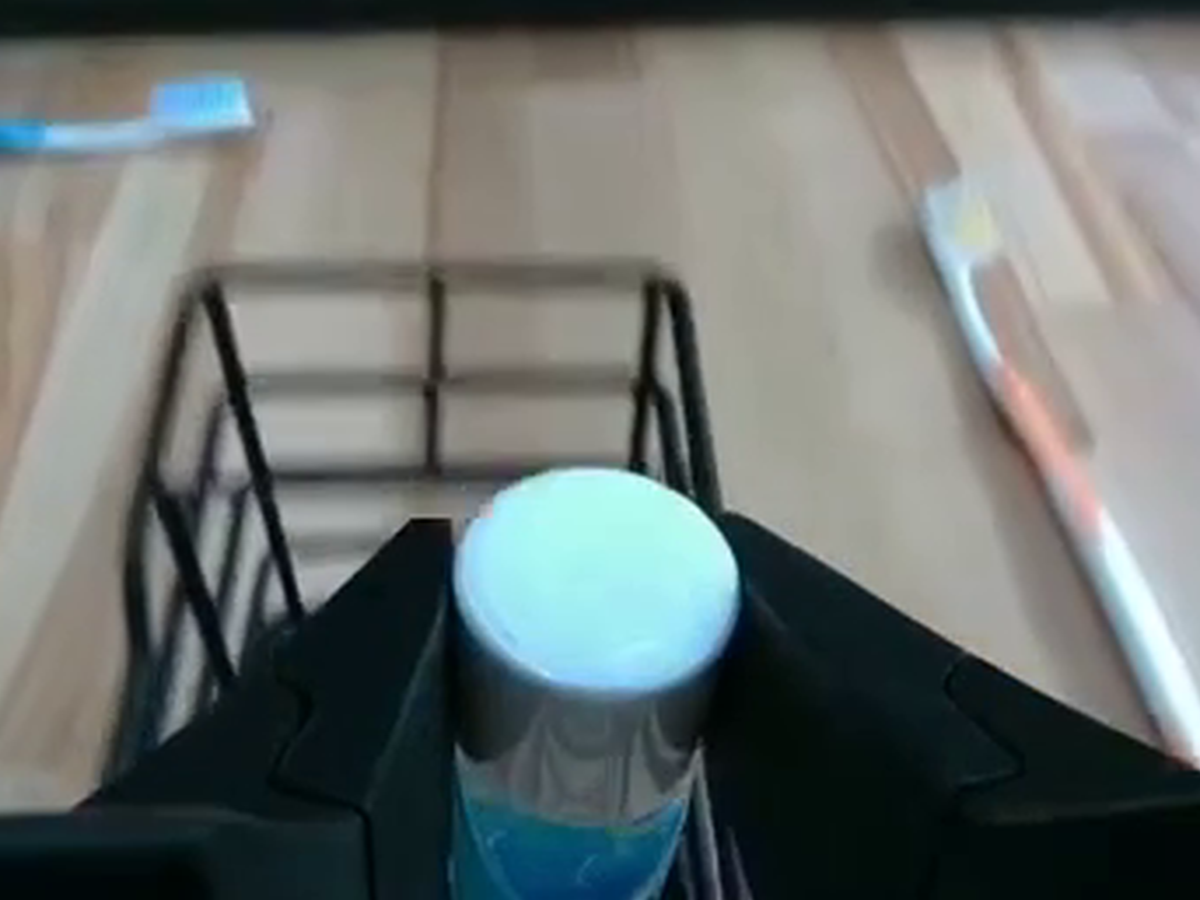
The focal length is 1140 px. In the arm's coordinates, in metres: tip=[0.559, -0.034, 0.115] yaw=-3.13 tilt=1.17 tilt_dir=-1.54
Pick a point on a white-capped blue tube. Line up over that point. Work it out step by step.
White-capped blue tube: at (582, 677)
Where the gripper would land: (596, 572)
Gap right in the picture ≈ -0.002 m
Gap up in the picture ≈ -0.014 m
Picture right, in the arm's axes = (cos(yaw), sin(yaw)) = (cos(-3.13), sin(-3.13)) = (-1.000, -0.012)
Picture up, in the arm's axes = (-sin(yaw), cos(yaw)) = (0.012, -1.000)
Move = gap right × picture right + gap up × picture up = -0.002 × (-1.000, -0.012) + (-0.014) × (0.012, -1.000) = (0.002, 0.014) m
Goal = tip + move = (0.559, -0.034) + (0.002, 0.014) = (0.561, -0.020) m
Distance to move = √(0.002² + 0.014²) = 0.014 m
Already lined up (within 0.02 m)? 0.014 < 0.02, so yes
